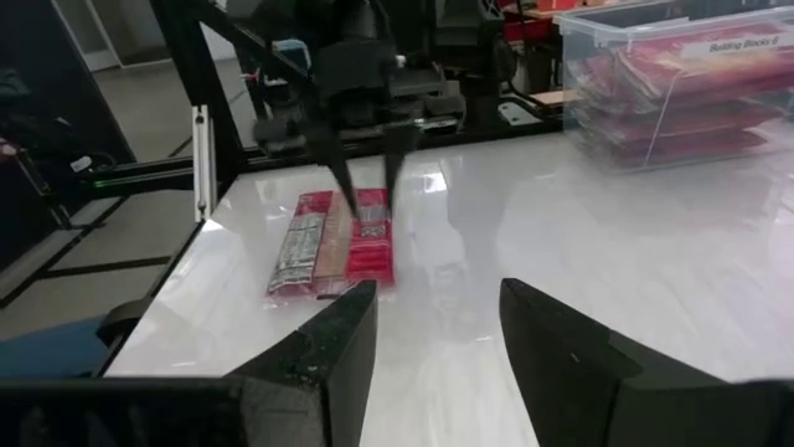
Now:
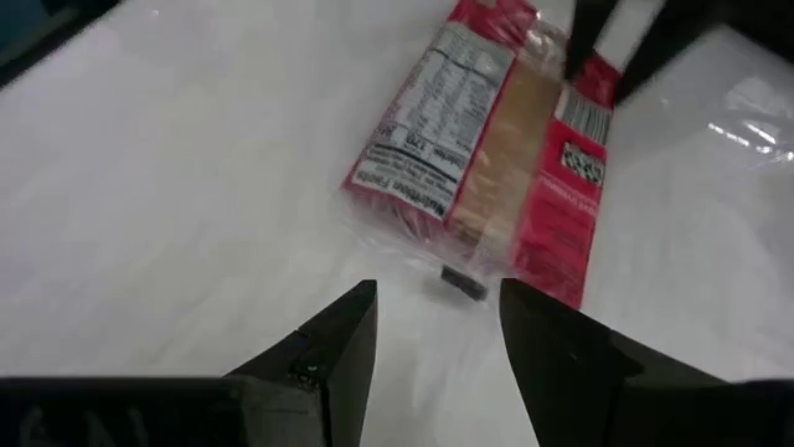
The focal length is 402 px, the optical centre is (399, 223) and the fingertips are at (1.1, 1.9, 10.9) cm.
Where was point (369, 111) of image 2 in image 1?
[269, 267]
